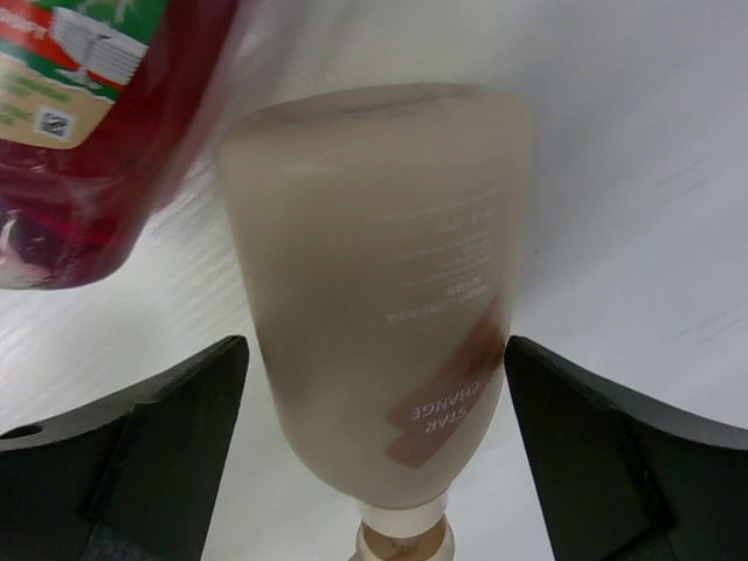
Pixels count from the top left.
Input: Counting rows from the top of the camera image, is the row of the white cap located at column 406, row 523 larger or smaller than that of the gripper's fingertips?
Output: larger
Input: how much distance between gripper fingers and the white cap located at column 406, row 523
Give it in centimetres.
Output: 7.3 cm
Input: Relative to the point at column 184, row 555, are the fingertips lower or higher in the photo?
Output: higher
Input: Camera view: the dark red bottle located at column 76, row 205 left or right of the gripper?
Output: left
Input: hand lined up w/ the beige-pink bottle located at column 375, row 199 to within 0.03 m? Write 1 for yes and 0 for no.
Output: 0
